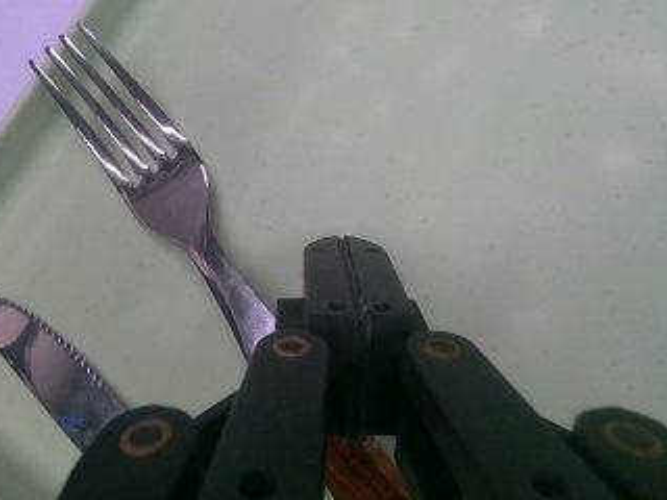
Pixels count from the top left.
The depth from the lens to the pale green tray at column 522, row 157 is 119 mm.
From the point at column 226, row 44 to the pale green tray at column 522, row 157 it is 89 mm.
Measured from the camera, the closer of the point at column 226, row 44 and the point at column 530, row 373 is the point at column 530, row 373.
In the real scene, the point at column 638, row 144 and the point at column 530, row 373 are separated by 63 mm, point to point.
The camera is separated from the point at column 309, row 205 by 121 mm.
